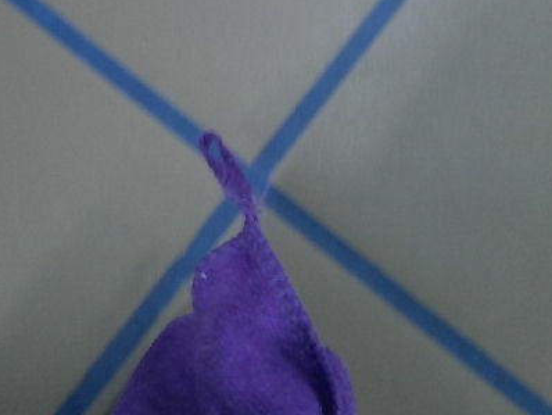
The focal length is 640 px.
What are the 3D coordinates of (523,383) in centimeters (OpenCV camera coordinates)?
(10.7, 7.6, 29.0)

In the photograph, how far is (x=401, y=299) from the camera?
288mm

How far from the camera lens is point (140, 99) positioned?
0.28 meters

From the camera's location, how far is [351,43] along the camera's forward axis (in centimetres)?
30.3

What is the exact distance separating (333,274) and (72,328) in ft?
0.37

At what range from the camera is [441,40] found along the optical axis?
311mm

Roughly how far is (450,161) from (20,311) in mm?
201

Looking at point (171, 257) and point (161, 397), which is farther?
point (171, 257)

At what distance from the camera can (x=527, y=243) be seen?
11.83 inches

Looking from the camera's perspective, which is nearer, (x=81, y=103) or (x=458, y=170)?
(x=81, y=103)

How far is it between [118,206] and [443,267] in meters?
0.15

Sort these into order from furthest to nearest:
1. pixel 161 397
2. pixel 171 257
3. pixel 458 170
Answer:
pixel 458 170, pixel 171 257, pixel 161 397

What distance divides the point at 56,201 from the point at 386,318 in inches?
5.97

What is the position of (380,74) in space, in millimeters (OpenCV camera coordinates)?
(49, -63, 303)

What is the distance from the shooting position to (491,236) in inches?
11.76

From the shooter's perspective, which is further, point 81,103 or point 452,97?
point 452,97

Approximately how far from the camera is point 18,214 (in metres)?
0.27

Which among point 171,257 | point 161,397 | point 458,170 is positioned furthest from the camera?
point 458,170

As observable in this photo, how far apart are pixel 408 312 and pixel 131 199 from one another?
0.430 feet

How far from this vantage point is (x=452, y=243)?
0.29 m

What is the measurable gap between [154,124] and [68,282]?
78 mm

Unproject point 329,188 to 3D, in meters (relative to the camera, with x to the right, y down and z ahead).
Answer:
(0.024, -0.009, 0.291)

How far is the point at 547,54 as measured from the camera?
318mm
